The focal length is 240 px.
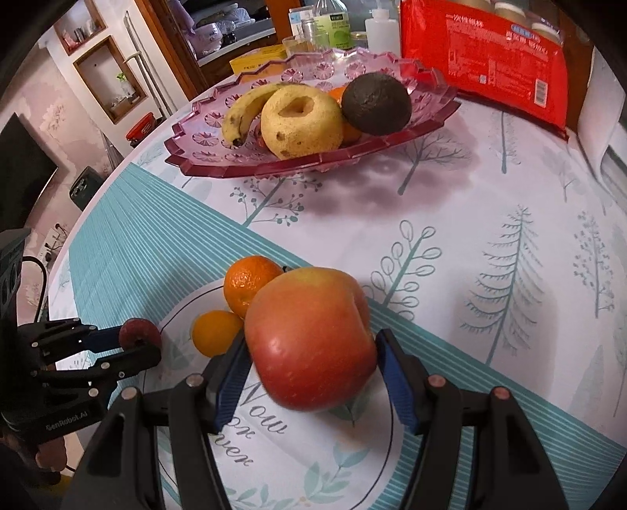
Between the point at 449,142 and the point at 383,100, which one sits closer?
the point at 383,100

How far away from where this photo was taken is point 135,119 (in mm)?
966

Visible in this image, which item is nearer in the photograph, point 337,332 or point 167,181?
point 337,332

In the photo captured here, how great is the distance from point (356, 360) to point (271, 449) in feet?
0.314

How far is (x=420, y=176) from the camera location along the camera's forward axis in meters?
0.182

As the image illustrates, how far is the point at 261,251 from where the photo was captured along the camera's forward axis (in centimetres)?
17.9

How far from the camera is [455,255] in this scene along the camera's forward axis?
14.7cm

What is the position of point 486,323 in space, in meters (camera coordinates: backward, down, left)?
(-0.123, 0.034, -0.112)

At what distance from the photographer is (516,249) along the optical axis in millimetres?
137

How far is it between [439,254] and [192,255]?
200mm

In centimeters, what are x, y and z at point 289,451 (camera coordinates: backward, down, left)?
(-11.5, 11.0, 1.6)

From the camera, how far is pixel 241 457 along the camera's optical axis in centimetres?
11.6

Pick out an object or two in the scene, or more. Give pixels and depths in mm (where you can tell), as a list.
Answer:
- pink glass fruit dish [243,165]
- banana [245,111]: 202 mm
- large red apple [310,338]: 79 mm

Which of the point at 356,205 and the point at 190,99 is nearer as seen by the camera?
the point at 356,205

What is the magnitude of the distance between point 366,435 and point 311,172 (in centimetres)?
21.0

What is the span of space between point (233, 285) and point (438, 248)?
0.450 feet

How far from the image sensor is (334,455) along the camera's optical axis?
110 millimetres

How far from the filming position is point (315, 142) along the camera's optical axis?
0.153 meters
